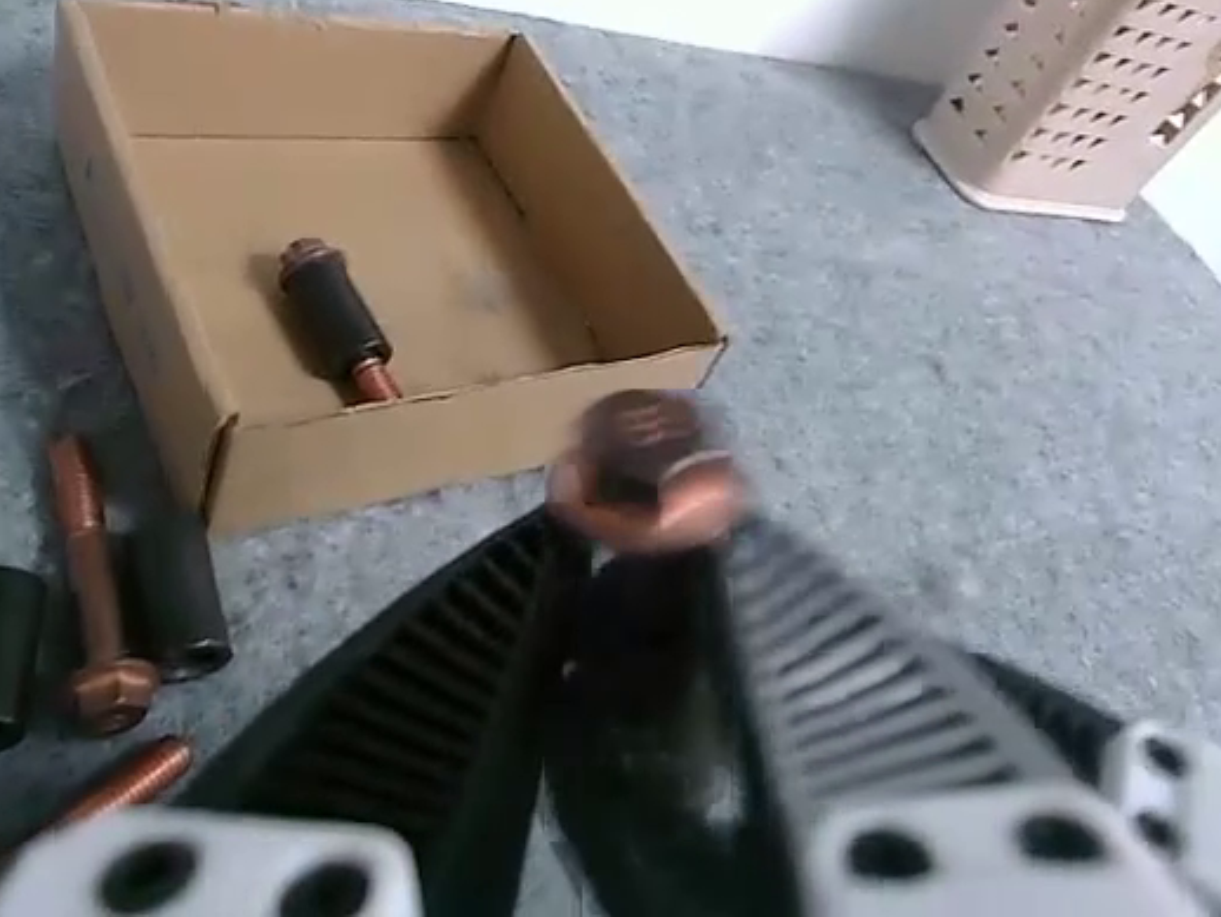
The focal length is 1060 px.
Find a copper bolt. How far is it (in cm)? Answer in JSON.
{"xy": [644, 475], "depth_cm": 10.8}
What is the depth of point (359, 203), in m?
0.351
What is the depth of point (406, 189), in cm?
36.6
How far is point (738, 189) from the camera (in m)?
0.453
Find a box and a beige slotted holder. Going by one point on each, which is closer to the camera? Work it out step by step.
Box: at (470, 420), depth ≈ 27.8 cm
Beige slotted holder: at (1130, 45), depth ≈ 53.8 cm
Comparison: 27.8 < 53.8
Closer to the camera: box
